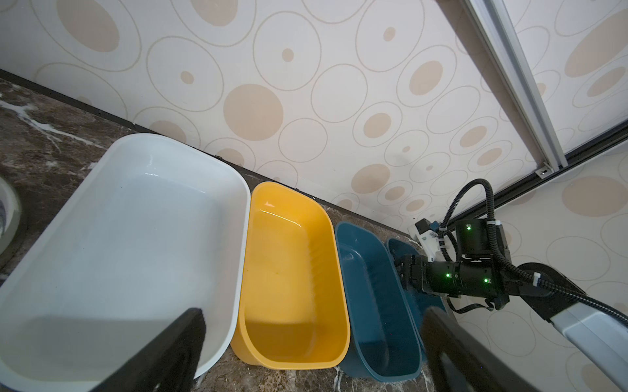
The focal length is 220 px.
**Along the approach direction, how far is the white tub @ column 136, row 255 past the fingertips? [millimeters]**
About 134 millimeters.

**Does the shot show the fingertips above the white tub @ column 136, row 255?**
No.

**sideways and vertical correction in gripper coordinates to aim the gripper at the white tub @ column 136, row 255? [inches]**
Move 8.0 inches to the left and 3.3 inches down.

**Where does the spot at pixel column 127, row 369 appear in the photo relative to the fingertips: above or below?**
The spot at pixel column 127, row 369 appears below the fingertips in the photo.

